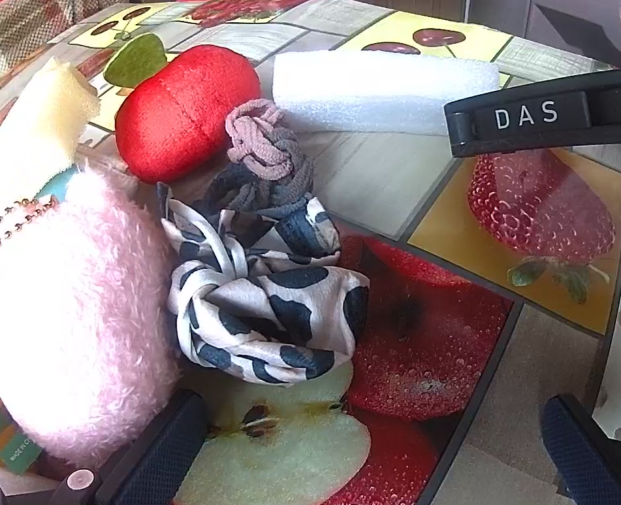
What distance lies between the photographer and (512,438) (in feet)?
0.305

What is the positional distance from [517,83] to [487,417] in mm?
197

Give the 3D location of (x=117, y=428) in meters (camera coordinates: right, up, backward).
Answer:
(-0.048, -0.040, -0.083)

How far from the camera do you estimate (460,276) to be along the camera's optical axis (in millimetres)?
130

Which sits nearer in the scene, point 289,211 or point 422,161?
point 289,211

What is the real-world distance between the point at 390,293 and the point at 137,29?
445 millimetres

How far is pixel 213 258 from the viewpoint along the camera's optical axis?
0.102 meters

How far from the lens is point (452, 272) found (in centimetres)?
13.1

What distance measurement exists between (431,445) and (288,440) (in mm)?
40

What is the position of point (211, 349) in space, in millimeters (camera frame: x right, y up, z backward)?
(-24, -22, -92)

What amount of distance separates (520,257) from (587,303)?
1.18 inches

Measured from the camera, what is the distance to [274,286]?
0.098 metres

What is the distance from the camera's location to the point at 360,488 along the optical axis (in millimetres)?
92

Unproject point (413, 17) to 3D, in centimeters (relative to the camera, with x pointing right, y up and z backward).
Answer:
(7.6, 19.5, -28.3)

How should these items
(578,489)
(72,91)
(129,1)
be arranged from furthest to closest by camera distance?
(129,1), (72,91), (578,489)

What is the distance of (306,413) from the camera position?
108 mm

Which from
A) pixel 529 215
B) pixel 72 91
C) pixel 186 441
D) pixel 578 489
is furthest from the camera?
pixel 529 215

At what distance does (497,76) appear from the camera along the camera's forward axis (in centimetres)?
14.3

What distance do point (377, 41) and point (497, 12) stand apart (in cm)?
32.0

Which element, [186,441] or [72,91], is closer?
[186,441]

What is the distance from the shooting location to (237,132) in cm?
14.4

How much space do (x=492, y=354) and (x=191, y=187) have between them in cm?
13.7

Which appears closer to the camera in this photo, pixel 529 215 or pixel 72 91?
pixel 72 91
